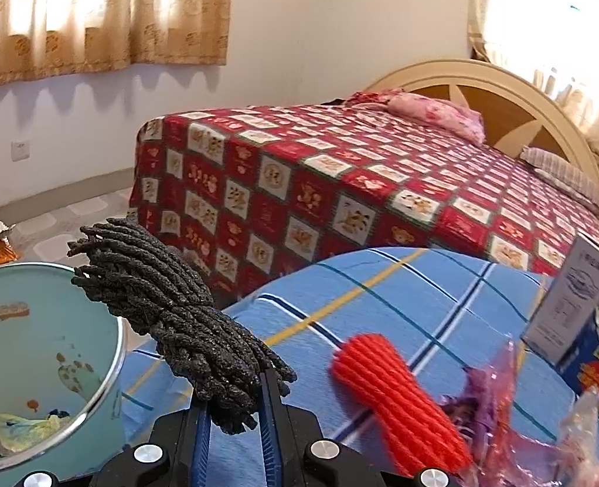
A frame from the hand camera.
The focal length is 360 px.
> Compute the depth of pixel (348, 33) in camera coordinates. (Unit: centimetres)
248.7 cm.
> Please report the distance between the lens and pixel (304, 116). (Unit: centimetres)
Its depth is about 119.6 cm.
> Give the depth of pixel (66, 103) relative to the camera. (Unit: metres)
Somewhere near 1.356 m.
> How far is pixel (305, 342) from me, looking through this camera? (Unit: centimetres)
About 24.4 cm.
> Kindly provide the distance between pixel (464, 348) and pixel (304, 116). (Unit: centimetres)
Estimated: 105.5 cm.
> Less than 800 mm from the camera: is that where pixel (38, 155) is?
no
